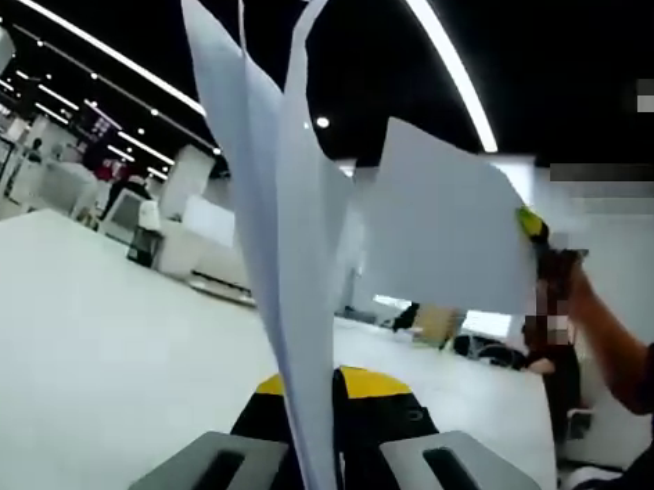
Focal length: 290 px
Is the distance from the camera to the surface at (248,396) smaller than the distance from the camera to the surface at (531,175)?
yes
please estimate depth for the surface at (194,350)
Roughly is fine.
about 32 centimeters
Estimate the real-world distance between the surface at (511,92) and the surface at (531,175). Roughly is fine.
about 86 centimeters
